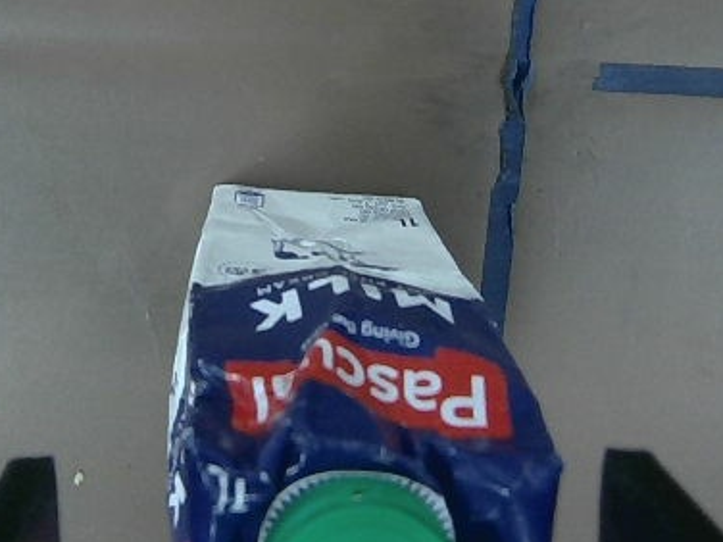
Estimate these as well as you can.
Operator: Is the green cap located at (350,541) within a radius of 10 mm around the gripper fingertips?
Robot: no
